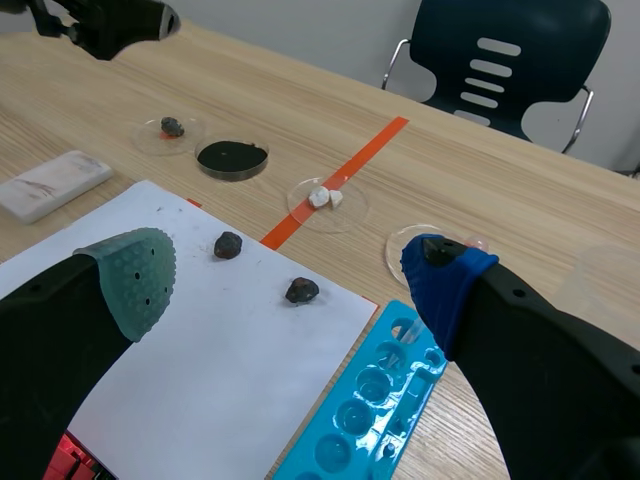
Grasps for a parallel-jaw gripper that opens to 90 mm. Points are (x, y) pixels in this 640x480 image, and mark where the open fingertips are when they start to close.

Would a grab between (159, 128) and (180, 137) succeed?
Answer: Yes

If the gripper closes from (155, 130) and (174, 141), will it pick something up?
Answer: No

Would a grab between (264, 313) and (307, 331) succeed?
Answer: No

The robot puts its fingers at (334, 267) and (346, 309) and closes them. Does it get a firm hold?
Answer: No

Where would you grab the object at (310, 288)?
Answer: [[282, 286], [322, 304]]

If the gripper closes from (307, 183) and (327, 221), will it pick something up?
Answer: Yes

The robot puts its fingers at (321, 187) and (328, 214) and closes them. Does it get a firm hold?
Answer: Yes

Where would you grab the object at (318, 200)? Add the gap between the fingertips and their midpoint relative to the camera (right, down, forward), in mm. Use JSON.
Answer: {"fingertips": [[298, 202], [351, 201]], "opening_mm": 59, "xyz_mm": [-1, -40, 436]}

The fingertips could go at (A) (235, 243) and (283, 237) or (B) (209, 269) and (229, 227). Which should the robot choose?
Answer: B

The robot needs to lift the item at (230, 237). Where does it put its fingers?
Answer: [[203, 253], [254, 245]]

